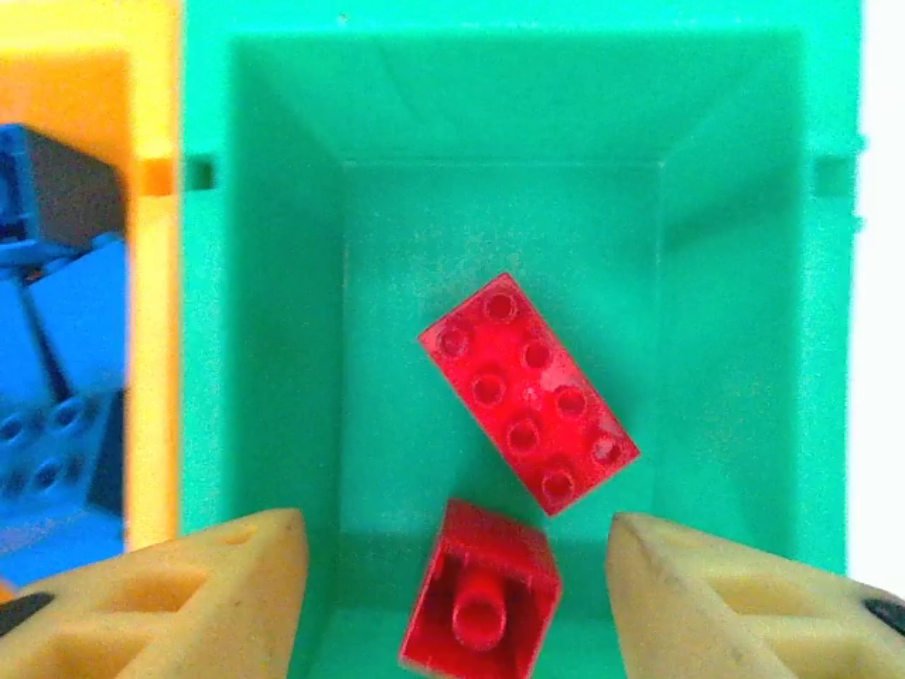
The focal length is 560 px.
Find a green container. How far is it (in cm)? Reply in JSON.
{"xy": [642, 156], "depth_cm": 16.1}
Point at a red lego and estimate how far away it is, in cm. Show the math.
Location: (498, 352)
Opposite edges: (462, 304), (595, 485)
Span in pixels = √((595 − 462)² + (485 − 304)²) = 225 px
True span ≈ 6.2 cm
Depth = focal length × true span / span in pixels = 560 × 6.2 / 225 = 15.4 cm
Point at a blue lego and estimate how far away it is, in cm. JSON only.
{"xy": [61, 197], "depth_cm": 15.0}
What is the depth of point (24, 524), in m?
0.133
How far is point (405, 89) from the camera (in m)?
0.121
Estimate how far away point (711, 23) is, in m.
0.095
